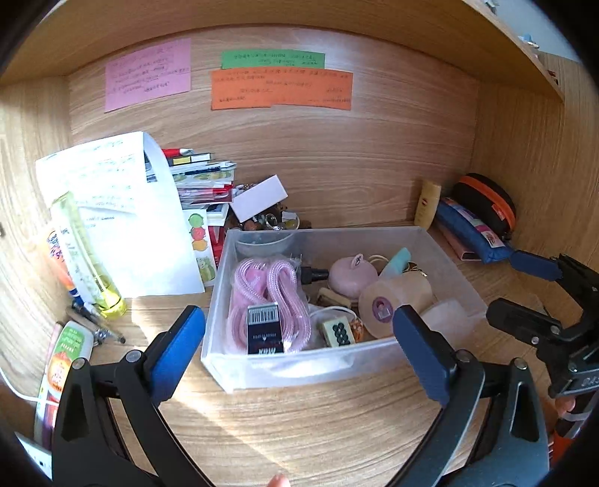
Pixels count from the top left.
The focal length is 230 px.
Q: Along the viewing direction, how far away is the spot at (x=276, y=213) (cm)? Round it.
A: The z-distance from the camera to the spot at (x=276, y=213) is 32 cm.
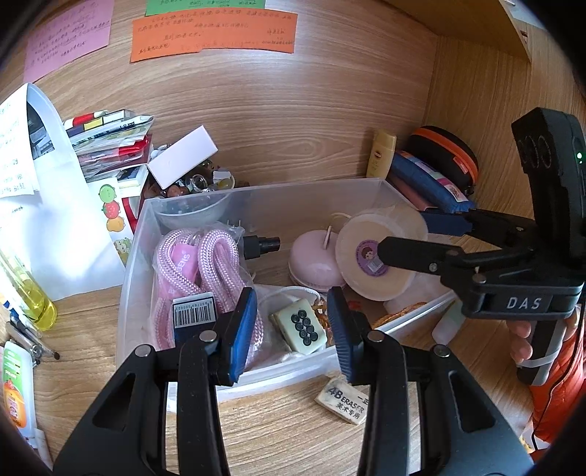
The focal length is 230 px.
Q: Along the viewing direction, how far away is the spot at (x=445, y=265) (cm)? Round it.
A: The z-distance from the camera to the spot at (x=445, y=265) is 10 cm.
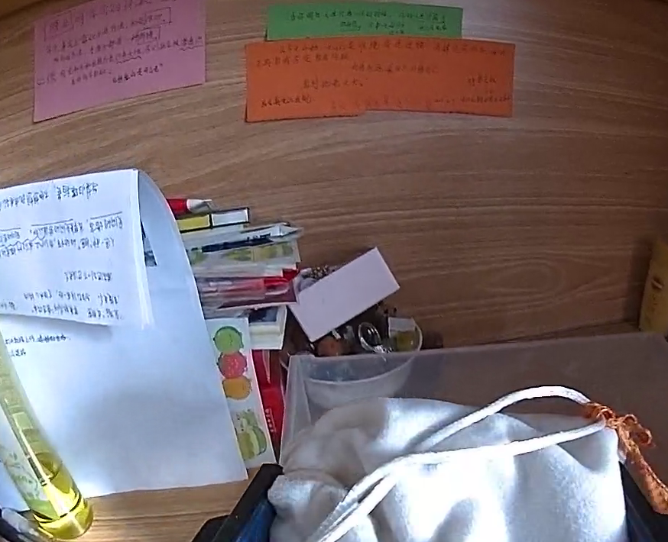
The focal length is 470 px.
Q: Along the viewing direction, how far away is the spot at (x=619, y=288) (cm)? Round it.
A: The z-distance from the camera to the spot at (x=619, y=288) is 43 cm.
